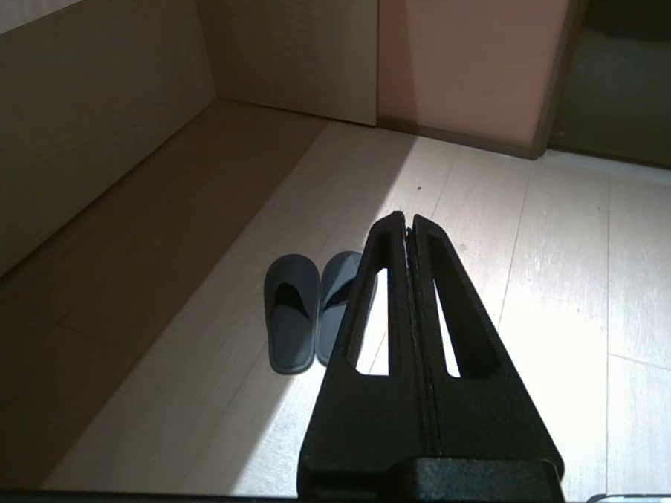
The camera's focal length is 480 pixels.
Guess how far point (339, 76) is from the lens. Spell it out.
Answer: One hundred thirty-two centimetres.
How far into the scene is point (655, 212), counting from the camera? Spell it out.
Answer: One hundred ten centimetres.
Estimate how far from the lens point (111, 411) is. Spell it out.
Answer: Eighty-one centimetres.
Which lies at a shorter distance from the camera: point (120, 287) or point (241, 168)?
Answer: Point (120, 287).
Say which is more distant from the camera: point (463, 125) or point (542, 348).
Answer: Point (463, 125).
